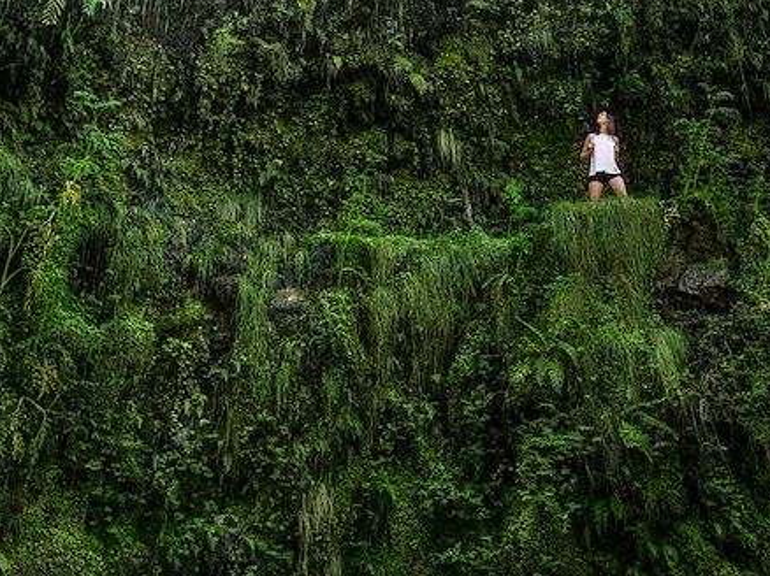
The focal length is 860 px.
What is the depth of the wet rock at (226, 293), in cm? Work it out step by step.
Opposite edges: (224, 274), (224, 308)
Actual size ≈ 25.6 cm
Size in pixels = 308 − 274 = 34 px
Distance from the camera = focal length × actual size / size in pixels = 860 × 25.6 / 34 = 647.5 cm
